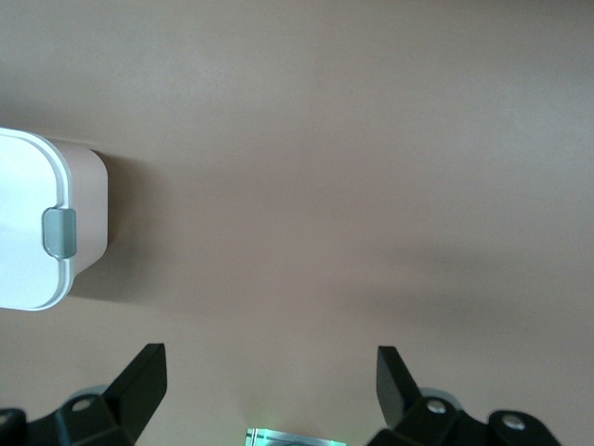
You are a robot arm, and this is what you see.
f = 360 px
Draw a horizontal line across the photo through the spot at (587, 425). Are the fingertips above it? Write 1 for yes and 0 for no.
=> 1.
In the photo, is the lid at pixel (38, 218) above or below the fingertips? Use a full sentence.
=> In the photo, the lid at pixel (38, 218) is above the fingertips.
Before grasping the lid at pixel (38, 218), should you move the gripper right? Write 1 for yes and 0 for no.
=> 0
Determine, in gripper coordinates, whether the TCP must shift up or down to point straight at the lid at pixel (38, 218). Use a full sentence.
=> For pointing at the lid at pixel (38, 218), the required vertical shift in the tool frame is up.
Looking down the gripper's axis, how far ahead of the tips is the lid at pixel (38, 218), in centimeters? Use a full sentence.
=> The gripper's remaining advance to be level with the lid at pixel (38, 218) is 29.1 cm.
